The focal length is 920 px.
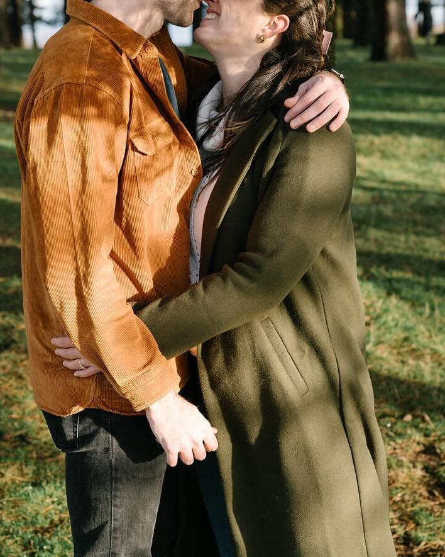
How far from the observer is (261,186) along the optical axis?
208cm

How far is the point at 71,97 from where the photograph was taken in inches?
75.5

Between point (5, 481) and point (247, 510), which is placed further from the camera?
point (5, 481)

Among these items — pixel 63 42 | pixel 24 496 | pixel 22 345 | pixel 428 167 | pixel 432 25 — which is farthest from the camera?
pixel 432 25

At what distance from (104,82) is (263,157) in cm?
40

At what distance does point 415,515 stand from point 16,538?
5.10ft

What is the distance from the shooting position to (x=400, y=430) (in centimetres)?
434

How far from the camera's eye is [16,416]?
4522 millimetres

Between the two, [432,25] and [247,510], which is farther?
[432,25]

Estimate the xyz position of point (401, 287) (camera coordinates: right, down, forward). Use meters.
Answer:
(1.19, 0.06, 6.11)

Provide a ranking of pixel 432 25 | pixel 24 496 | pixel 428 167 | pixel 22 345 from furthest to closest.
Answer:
pixel 432 25 → pixel 428 167 → pixel 22 345 → pixel 24 496

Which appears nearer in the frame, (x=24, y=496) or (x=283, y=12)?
(x=283, y=12)

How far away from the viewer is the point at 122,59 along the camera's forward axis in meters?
2.01

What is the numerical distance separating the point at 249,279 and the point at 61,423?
55 centimetres

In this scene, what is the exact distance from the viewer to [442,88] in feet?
44.0

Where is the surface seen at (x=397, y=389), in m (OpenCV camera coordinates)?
(0.89, 0.56, 4.76)

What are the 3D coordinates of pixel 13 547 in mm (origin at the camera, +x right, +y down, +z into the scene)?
(-780, 997, 3557)

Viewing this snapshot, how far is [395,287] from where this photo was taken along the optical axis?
6113mm

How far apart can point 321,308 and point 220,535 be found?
645mm

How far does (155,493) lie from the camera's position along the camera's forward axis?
2.20 meters

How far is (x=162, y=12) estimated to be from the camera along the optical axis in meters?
2.13

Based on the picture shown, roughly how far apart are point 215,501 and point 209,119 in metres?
0.95

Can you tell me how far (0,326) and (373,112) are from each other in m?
7.42
